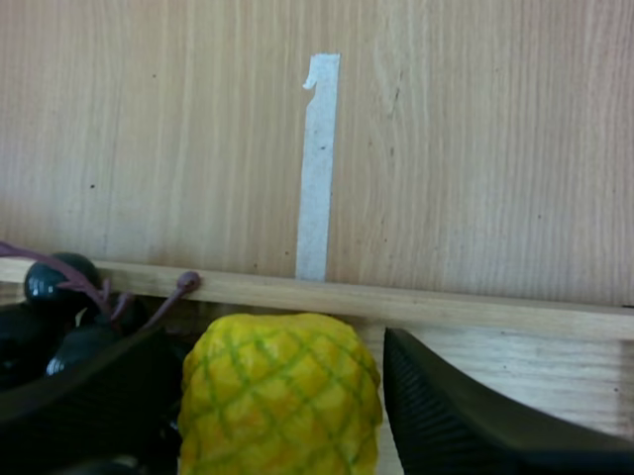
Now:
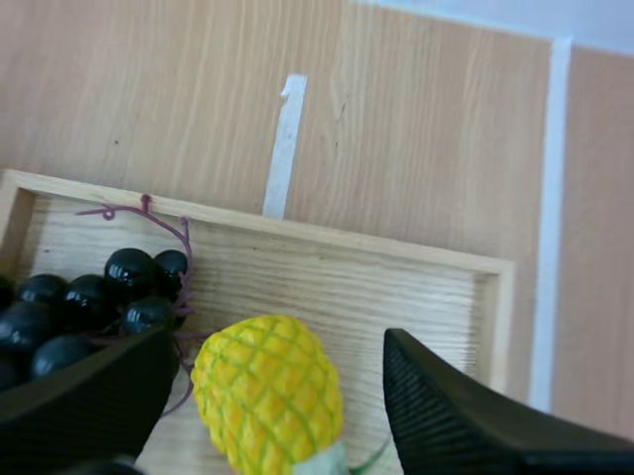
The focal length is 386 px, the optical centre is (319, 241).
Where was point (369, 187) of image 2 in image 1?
[446, 210]
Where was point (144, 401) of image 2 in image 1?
on the gripper
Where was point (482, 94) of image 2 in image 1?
[618, 39]
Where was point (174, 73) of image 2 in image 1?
[154, 77]
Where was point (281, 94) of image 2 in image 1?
[305, 86]
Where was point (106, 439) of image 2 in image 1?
on the gripper
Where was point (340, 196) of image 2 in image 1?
[403, 228]
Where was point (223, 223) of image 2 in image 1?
[239, 300]
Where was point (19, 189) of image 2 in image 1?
out of view
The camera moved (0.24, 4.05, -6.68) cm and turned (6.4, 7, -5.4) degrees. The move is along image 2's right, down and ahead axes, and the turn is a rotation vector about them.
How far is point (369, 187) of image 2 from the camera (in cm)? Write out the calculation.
Same point in image 1: (446, 210)
Lens distortion: small
Without the rotation = (446, 210) rotated by (-6.4, -7, 5.4) degrees = (396, 263)
Disparity in y = 263 - 187 = 76 px
Pixels from centre = 263 - 241 = 22 px
Depth = (focal length * move down - pixels from centre * move ahead) / disparity = (386 * 4.05 - 22 * (-6.68)) / 76 = (1563.3 - (-146.96)) / 76 = 1710.26 / 76 = 22.5 cm
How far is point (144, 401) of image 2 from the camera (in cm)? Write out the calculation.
Same point in image 1: it moves with the camera, so can't triangulate
Estimated depth ~ 10.1 cm
